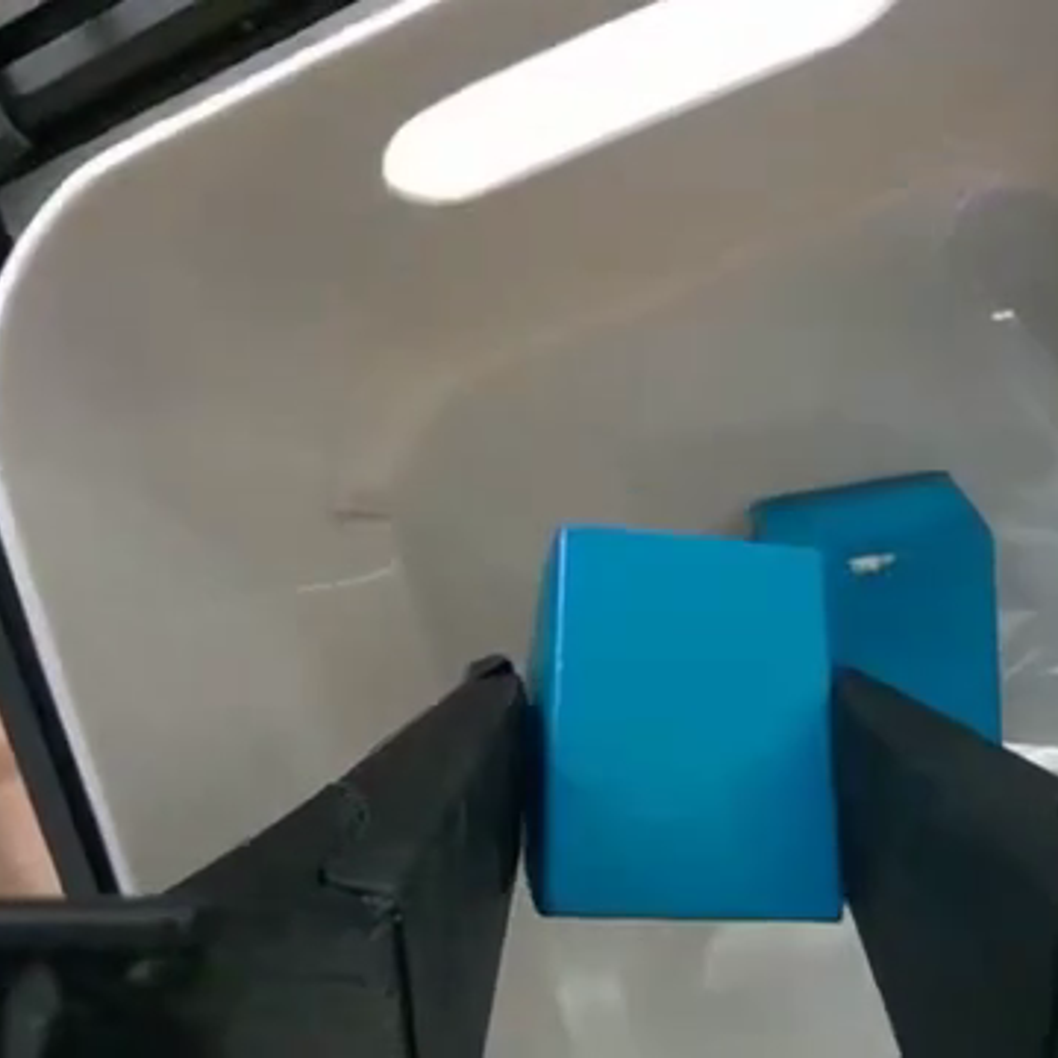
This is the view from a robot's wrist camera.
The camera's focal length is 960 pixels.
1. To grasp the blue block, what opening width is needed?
Looks like 3.0 cm.
